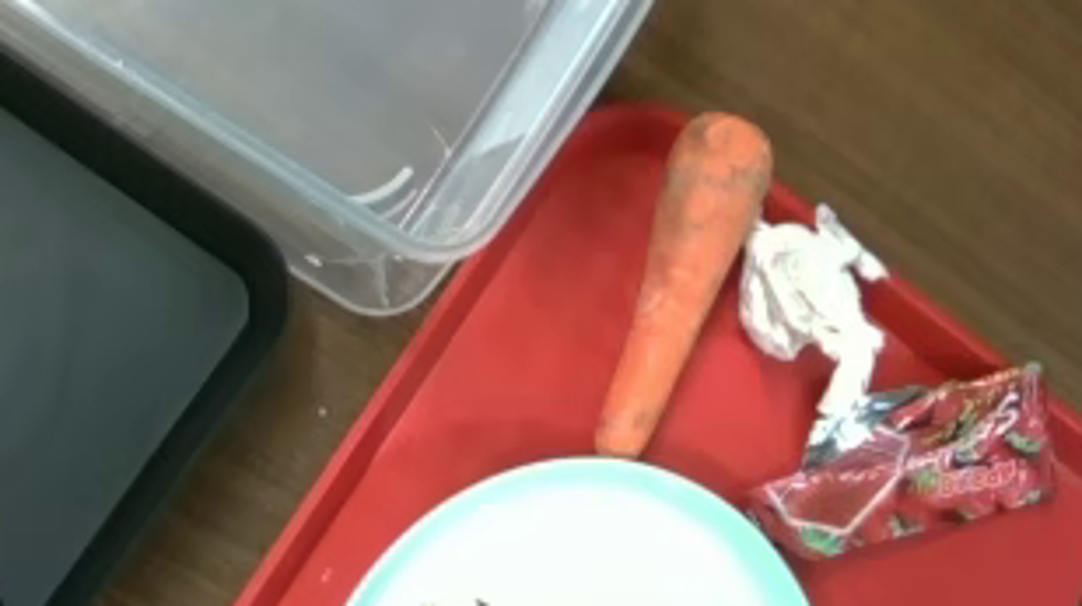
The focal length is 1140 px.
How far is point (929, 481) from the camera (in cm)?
43.3
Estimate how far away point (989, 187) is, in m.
0.481
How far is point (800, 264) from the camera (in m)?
0.403
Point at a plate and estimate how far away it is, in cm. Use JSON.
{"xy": [586, 544], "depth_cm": 38.6}
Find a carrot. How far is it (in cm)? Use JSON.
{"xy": [719, 159], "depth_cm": 39.2}
